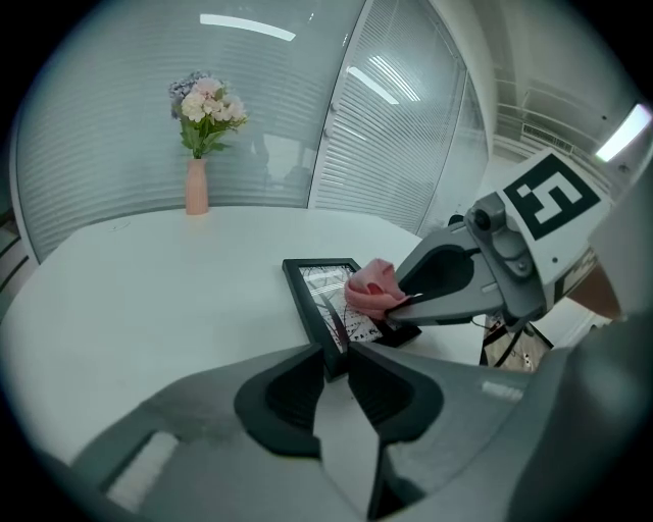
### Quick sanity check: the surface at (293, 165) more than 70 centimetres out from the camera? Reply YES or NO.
NO

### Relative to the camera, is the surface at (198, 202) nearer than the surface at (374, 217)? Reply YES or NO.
YES

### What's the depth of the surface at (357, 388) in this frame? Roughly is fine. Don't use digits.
nine centimetres

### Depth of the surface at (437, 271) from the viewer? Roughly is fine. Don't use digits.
fourteen centimetres

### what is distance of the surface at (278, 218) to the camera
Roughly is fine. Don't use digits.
thirty-nine centimetres

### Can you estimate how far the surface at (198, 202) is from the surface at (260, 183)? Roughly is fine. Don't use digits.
twenty-one centimetres

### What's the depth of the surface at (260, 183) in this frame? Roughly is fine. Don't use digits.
forty-three centimetres

